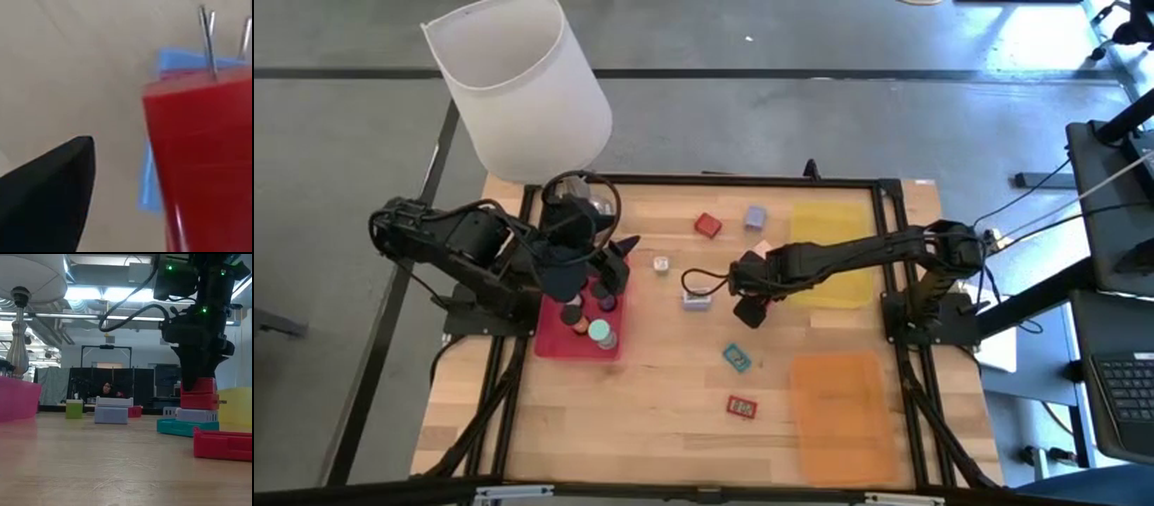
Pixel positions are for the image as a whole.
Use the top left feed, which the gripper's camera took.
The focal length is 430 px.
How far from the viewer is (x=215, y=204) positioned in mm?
89

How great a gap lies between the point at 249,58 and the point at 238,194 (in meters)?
0.087

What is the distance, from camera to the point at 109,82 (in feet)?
0.544

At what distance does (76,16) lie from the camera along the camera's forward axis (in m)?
0.162

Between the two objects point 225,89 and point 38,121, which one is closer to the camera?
point 225,89

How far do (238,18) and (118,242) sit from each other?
0.100 meters

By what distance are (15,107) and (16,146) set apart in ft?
0.050

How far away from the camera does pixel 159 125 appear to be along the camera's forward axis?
87mm

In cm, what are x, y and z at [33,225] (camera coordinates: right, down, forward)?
(-1.5, 1.7, 7.9)

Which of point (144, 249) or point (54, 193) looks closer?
point (54, 193)

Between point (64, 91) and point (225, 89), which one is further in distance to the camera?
point (64, 91)

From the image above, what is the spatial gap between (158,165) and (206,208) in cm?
1.3

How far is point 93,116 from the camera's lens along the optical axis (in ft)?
0.553

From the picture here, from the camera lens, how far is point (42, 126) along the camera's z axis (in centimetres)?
17.0

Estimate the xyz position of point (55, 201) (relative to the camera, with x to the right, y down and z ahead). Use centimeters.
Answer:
(-1.3, 1.4, 8.7)

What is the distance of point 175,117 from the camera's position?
3.40 inches

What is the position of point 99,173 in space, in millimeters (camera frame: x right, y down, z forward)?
(-10, 18, 173)

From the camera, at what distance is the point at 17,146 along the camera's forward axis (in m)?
0.172

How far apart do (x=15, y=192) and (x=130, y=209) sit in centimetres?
10.2

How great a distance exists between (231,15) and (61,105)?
7.4 centimetres

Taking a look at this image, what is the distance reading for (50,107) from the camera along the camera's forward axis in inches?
6.64
